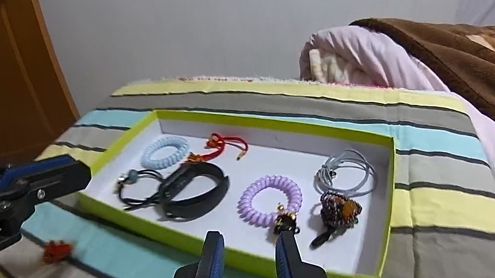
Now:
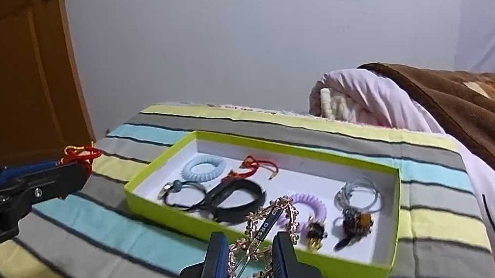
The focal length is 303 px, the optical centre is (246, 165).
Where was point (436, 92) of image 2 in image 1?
[437, 46]
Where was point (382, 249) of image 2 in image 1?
[372, 244]
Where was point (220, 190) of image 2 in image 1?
[176, 178]
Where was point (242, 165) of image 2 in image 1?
[207, 145]
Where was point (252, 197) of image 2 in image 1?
[214, 184]
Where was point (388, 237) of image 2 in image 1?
[380, 227]
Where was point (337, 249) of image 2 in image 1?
[313, 247]
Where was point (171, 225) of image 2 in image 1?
[124, 224]
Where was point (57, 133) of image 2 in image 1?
[45, 125]
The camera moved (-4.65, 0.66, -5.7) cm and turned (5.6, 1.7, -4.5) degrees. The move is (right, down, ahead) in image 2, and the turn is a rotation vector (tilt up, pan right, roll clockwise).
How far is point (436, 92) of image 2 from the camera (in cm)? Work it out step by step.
Same point in image 1: (437, 46)
Lens distortion: too large to triangulate
Depth ≈ 58.8 cm
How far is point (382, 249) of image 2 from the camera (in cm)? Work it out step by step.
Same point in image 1: (372, 244)
Lens distortion: too large to triangulate
Depth ≈ 25.9 cm
